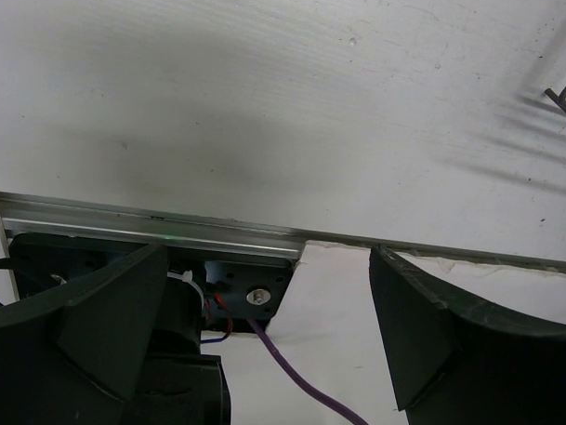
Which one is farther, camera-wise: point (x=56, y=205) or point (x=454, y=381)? Point (x=56, y=205).
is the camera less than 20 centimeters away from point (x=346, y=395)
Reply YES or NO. NO.
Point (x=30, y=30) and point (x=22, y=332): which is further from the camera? Point (x=30, y=30).
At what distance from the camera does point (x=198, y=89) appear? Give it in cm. 19.7 centimeters.
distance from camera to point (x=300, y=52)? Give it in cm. 19.2 centimeters.
